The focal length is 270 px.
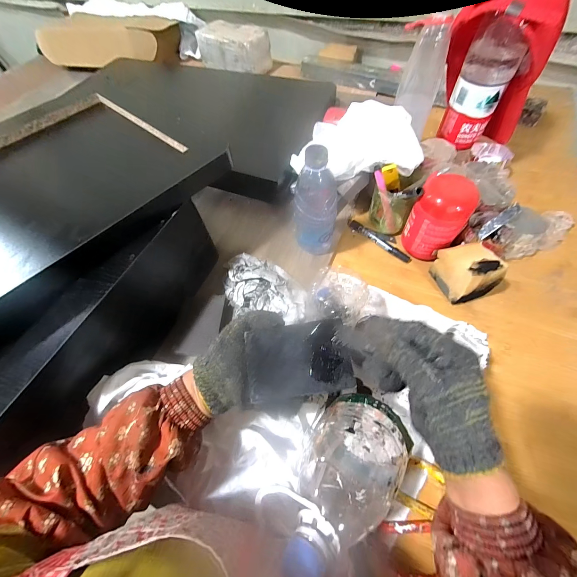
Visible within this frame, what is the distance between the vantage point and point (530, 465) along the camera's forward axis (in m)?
0.34

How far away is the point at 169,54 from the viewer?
98.4 centimetres

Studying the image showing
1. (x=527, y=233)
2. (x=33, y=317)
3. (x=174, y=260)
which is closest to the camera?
(x=33, y=317)

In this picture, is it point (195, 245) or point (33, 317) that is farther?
point (195, 245)

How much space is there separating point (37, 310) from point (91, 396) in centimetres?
12.1

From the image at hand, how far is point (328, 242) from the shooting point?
0.49 metres

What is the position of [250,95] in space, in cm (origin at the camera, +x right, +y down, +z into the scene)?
(-9.6, -48.1, 67.1)

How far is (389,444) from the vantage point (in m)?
0.28

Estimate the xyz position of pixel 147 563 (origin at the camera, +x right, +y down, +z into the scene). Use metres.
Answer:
(-0.084, 0.163, 0.160)

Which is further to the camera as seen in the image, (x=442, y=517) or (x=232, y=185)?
(x=232, y=185)

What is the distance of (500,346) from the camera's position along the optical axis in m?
0.42

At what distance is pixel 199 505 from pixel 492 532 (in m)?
0.29

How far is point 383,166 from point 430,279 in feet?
0.70

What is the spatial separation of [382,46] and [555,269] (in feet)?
2.73

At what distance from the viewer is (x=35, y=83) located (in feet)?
3.37

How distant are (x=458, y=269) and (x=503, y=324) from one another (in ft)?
0.39

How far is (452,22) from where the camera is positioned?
42.0 cm

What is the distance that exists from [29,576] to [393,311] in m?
0.46

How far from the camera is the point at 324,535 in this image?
217 millimetres

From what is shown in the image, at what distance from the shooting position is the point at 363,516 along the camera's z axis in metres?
0.23

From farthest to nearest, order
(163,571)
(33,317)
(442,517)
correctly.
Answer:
1. (33,317)
2. (442,517)
3. (163,571)

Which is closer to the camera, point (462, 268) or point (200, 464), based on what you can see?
point (200, 464)

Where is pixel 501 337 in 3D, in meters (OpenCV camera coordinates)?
(0.334, 0.076, 0.421)
